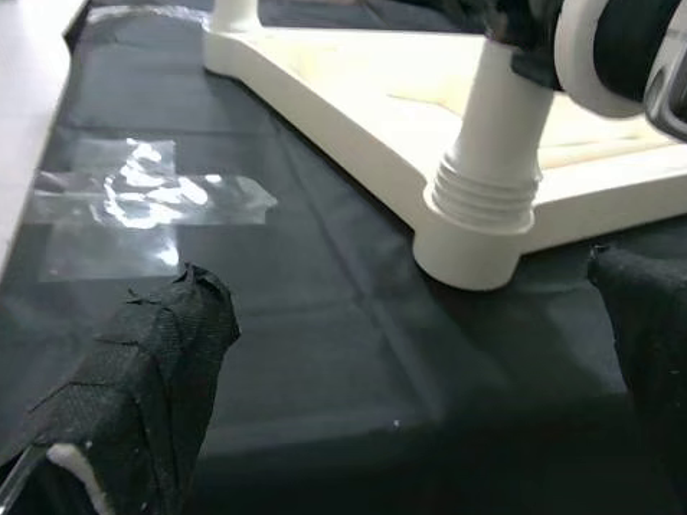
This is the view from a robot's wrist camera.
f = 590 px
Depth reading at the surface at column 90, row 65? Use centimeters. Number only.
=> 48.4
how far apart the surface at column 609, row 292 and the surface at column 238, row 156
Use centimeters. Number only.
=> 31.8
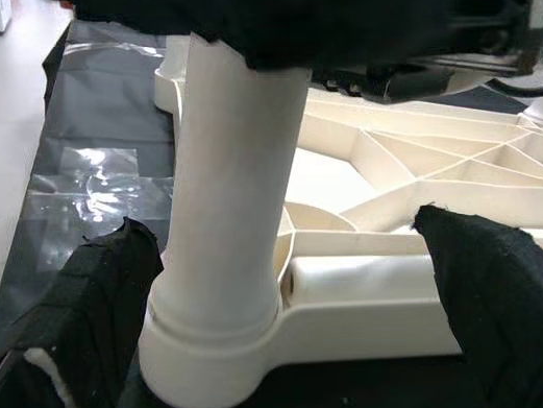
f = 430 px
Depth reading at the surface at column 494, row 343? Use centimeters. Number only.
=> 7.4
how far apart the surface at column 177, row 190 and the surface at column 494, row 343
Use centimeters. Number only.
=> 10.5
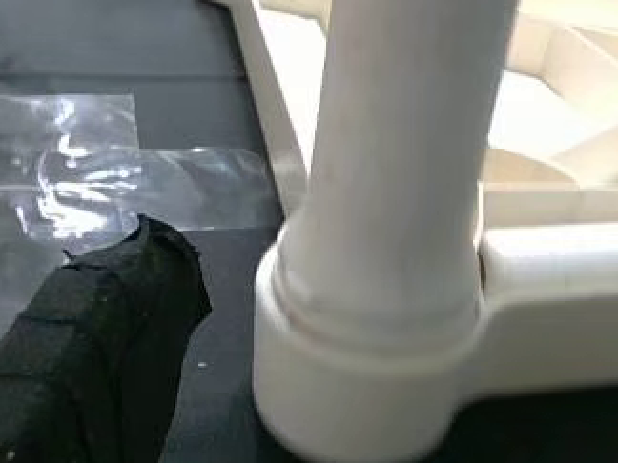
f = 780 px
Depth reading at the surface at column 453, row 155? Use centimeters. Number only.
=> 15.5
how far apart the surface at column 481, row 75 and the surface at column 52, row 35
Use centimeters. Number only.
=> 29.7
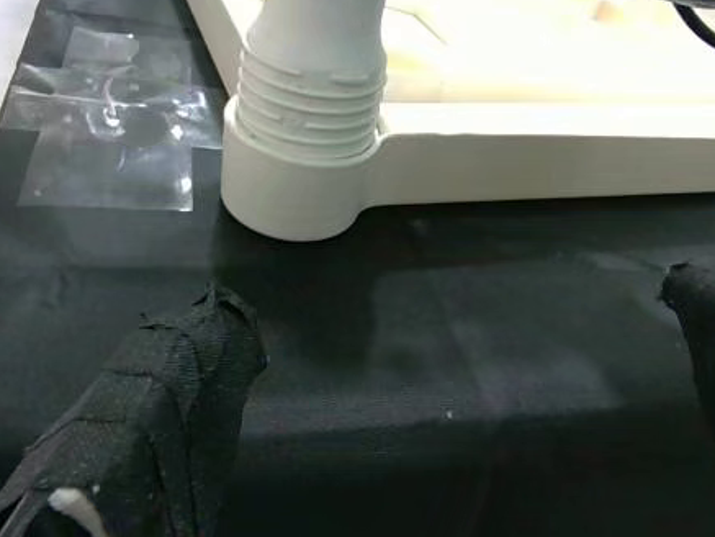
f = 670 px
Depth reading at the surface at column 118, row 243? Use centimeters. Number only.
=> 22.7
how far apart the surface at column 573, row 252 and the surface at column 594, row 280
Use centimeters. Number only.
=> 1.7
